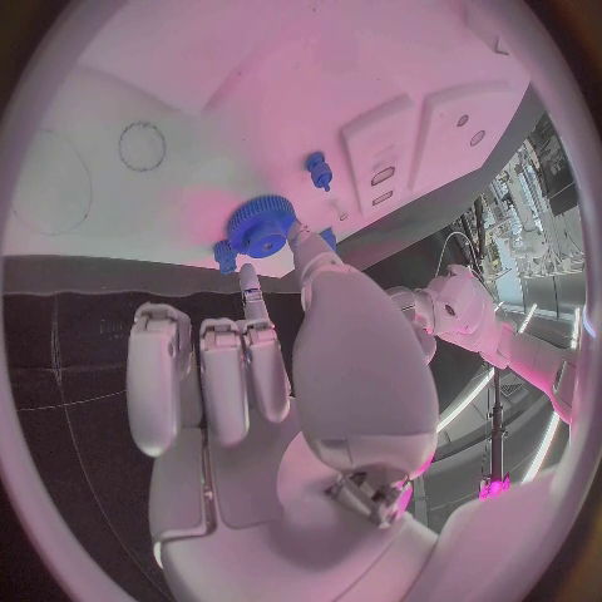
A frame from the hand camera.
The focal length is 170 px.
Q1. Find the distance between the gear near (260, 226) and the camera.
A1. Its depth is about 122 mm.

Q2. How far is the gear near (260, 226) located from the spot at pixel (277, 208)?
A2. About 17 mm, straight-line.

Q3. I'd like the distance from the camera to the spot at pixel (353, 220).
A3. 205 mm.

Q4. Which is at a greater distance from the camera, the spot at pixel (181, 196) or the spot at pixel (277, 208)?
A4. The spot at pixel (277, 208) is the more distant one.

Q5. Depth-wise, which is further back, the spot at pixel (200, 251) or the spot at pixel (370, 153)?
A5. The more distant is the spot at pixel (200, 251).

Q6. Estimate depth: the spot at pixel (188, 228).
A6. It's about 109 mm away.

